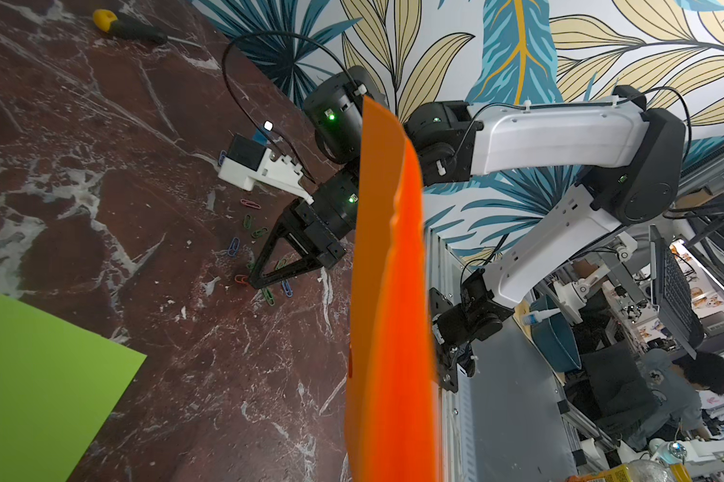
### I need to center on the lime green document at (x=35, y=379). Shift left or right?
left

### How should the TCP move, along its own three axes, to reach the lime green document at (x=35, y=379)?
left: 24.6 centimetres, down: 8.2 centimetres, forward: 9.5 centimetres

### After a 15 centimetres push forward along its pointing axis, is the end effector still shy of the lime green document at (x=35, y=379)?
no

